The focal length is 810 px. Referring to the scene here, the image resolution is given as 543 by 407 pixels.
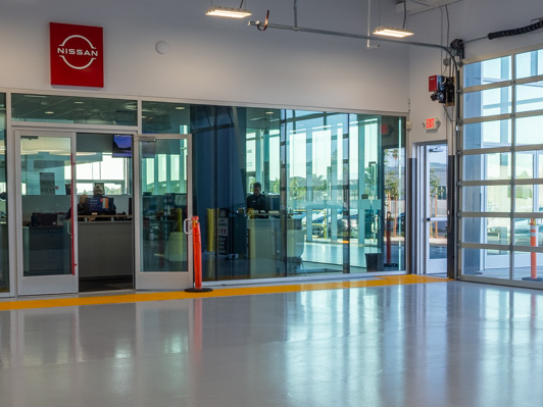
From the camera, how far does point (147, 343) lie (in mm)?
7596

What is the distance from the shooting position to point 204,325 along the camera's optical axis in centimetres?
863

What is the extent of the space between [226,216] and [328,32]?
127 inches

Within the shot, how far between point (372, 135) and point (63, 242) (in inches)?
219

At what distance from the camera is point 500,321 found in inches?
347

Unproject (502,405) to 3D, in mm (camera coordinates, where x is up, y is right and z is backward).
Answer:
(-1320, 1509, -5211)

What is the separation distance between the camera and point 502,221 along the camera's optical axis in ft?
41.6

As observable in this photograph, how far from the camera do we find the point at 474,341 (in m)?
7.60

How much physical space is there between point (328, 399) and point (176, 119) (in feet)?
24.5

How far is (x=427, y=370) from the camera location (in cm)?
627

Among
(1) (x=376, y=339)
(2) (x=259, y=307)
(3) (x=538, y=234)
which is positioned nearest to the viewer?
(1) (x=376, y=339)

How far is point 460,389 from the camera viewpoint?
566 centimetres

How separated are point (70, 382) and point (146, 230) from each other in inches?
242

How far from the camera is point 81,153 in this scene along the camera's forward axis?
11.6 metres

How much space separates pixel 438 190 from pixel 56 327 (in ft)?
25.7

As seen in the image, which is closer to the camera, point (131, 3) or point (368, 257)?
point (131, 3)

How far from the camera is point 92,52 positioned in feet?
37.3

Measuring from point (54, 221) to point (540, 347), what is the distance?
6.91 metres

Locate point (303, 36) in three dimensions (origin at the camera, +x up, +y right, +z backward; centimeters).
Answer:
(268, 52, -1317)

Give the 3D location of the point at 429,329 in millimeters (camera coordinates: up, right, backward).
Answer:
(-1303, 1622, -8258)

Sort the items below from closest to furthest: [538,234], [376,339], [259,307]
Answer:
[376,339], [259,307], [538,234]

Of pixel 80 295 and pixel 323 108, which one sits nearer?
pixel 80 295
